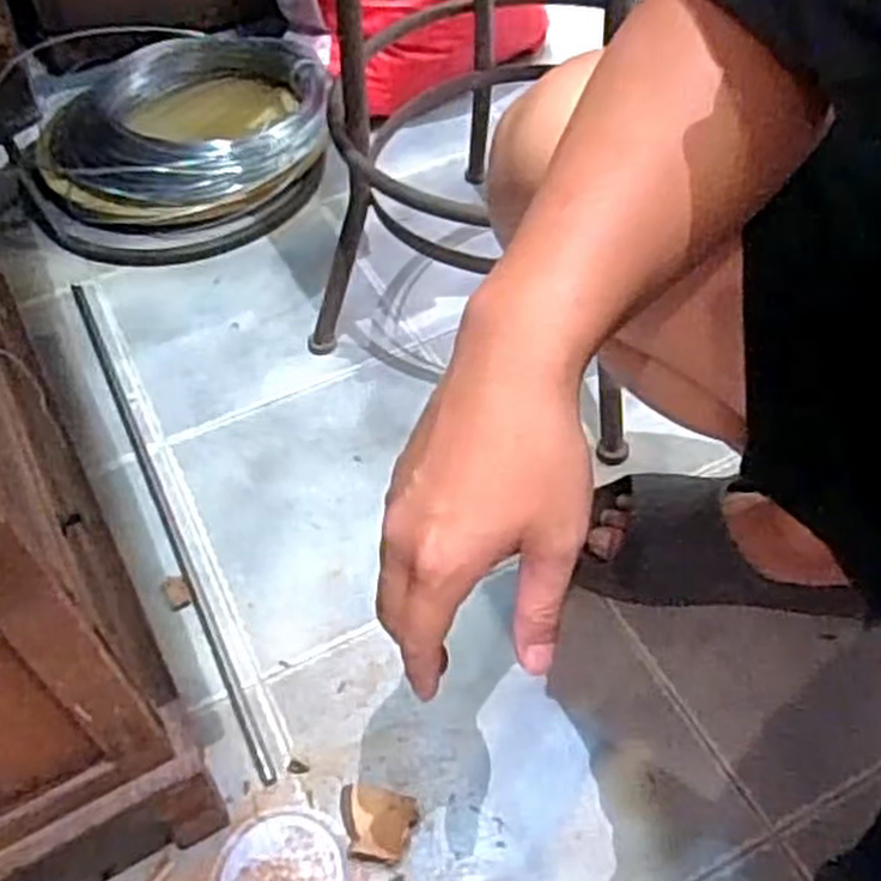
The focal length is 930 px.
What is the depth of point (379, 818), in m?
0.681
